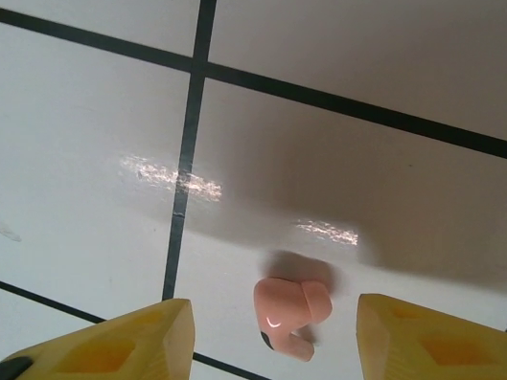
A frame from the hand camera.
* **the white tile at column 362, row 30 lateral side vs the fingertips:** right
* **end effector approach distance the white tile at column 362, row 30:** 2 cm
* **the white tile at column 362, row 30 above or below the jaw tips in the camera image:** above
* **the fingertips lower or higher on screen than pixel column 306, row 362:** higher
